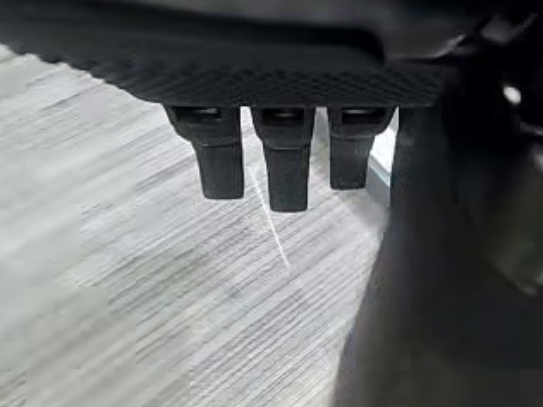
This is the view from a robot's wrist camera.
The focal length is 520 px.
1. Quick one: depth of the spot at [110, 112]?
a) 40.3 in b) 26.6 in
b
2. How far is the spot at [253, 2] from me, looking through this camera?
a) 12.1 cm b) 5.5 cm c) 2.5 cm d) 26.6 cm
b
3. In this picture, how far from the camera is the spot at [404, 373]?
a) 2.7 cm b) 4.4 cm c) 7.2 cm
c
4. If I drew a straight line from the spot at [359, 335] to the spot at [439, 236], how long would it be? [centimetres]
2.6 cm.
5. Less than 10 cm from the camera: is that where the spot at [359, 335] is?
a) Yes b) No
a
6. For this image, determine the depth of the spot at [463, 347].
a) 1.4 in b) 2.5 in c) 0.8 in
b
